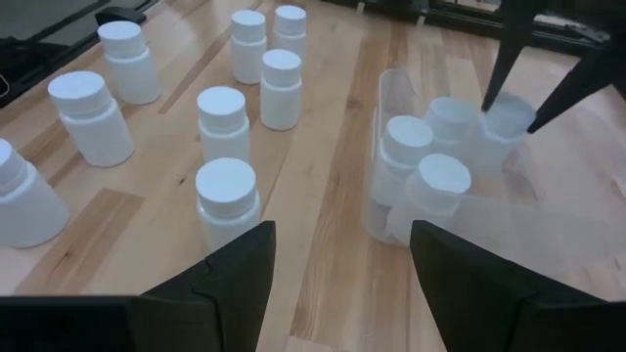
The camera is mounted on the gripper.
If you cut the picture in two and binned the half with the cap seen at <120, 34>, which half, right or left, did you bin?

left

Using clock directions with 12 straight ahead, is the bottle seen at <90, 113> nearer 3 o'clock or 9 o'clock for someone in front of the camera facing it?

3 o'clock

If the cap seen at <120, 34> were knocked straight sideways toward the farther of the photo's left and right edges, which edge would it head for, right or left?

right

